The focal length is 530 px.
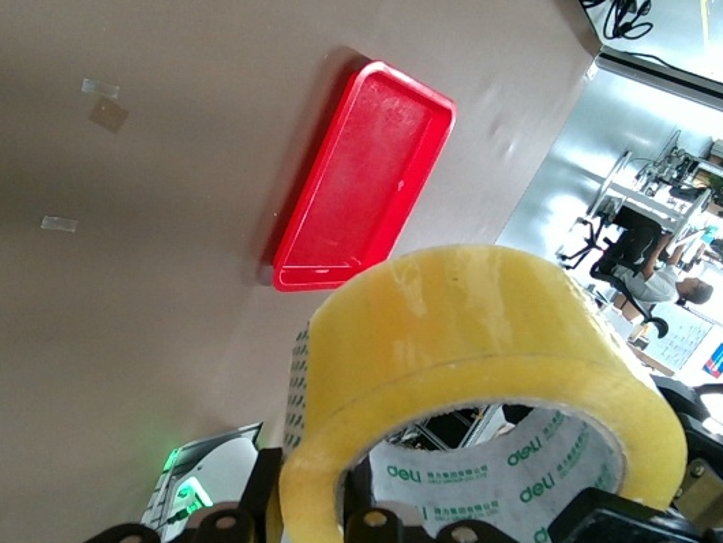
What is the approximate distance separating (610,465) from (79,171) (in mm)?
490

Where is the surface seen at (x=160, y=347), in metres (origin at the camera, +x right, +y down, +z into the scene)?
(-0.265, 0.100, 0.686)

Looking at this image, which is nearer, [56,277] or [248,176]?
[56,277]

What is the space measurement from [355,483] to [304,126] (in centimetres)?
58.8

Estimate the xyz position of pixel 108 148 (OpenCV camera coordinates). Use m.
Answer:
(-0.238, -0.116, 0.490)

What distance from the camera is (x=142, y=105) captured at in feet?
1.622

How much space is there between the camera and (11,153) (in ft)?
1.410

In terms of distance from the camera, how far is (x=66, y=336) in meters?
0.566

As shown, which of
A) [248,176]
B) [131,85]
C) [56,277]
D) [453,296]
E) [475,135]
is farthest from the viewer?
[475,135]

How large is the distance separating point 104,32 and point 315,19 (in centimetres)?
24.2

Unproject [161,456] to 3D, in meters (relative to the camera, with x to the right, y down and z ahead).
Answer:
(-0.314, 0.291, 0.815)

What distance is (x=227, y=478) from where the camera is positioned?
0.930m

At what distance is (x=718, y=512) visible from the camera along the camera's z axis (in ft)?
0.750

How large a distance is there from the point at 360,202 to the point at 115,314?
0.405 m

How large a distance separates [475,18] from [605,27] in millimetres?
517

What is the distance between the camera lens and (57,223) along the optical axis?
491mm

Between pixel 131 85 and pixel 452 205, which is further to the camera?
pixel 452 205

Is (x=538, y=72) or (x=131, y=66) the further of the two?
(x=538, y=72)

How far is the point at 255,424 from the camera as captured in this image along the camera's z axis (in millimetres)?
987

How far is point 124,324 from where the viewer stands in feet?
2.028

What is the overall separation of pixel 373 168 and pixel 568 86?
67.6 cm

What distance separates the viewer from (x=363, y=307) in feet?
0.487

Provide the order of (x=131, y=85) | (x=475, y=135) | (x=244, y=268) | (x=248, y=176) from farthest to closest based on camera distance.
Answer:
(x=475, y=135)
(x=244, y=268)
(x=248, y=176)
(x=131, y=85)
